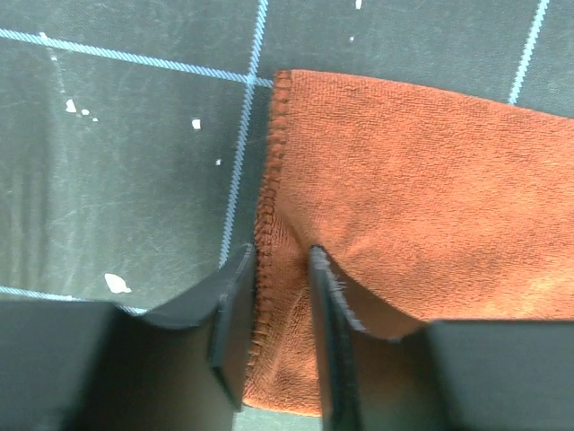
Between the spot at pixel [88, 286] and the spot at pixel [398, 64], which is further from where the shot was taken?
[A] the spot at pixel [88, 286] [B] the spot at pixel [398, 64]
A
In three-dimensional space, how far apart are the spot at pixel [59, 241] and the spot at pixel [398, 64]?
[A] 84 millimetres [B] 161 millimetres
B
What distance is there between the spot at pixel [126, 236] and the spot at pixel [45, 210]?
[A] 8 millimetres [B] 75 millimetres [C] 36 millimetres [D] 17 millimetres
C
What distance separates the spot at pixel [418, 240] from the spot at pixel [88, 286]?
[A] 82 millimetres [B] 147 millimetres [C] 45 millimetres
B
